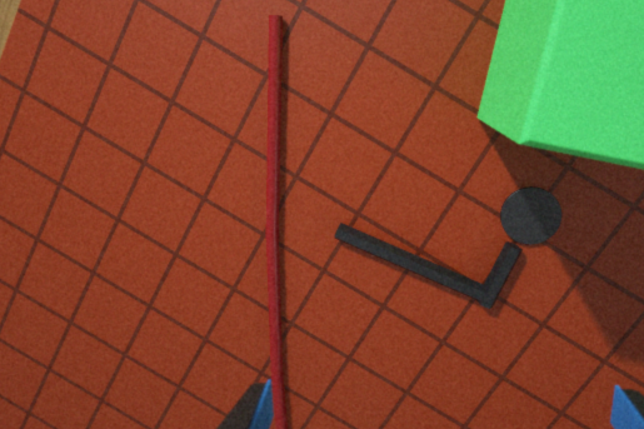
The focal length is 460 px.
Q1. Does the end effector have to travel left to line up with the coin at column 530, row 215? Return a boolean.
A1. false

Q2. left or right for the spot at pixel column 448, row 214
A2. right

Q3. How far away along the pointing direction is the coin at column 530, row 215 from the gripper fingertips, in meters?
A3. 0.096 m

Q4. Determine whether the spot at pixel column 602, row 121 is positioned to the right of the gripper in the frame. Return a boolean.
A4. true

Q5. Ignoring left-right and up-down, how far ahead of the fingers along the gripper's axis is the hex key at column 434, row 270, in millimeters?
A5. 94 mm

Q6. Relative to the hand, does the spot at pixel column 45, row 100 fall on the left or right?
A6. left

